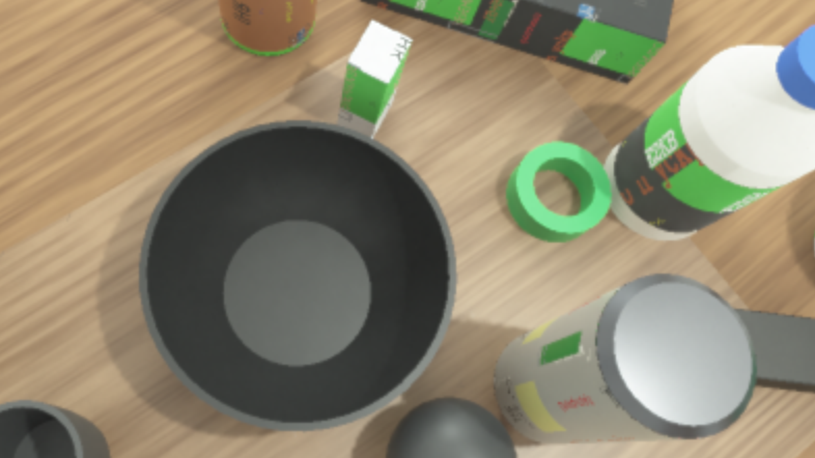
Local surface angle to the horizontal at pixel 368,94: 90°
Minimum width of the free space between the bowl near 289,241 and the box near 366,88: 23 mm
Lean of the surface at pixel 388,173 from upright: 13°
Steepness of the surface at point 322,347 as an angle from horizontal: 1°
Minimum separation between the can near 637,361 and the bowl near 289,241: 35 mm
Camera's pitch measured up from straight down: 19°
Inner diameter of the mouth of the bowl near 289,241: 129 mm
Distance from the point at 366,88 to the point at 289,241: 87 mm
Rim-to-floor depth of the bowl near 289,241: 54 mm
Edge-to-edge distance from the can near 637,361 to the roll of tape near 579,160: 47 mm
